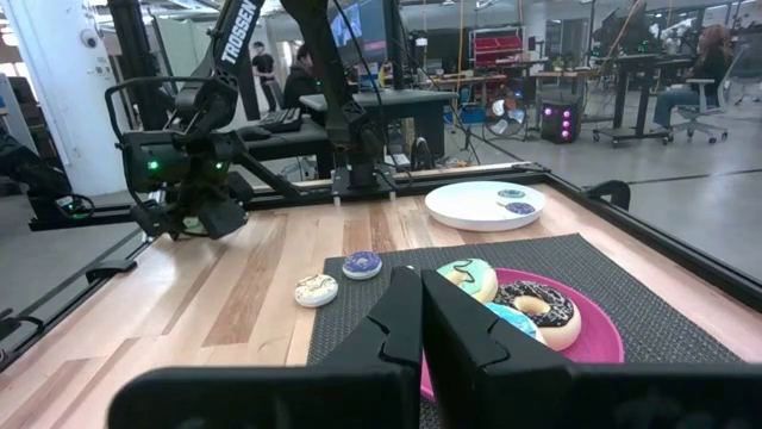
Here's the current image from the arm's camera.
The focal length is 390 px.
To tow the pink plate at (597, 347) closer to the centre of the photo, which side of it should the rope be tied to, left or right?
Left
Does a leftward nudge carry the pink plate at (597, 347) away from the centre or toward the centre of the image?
Toward the centre
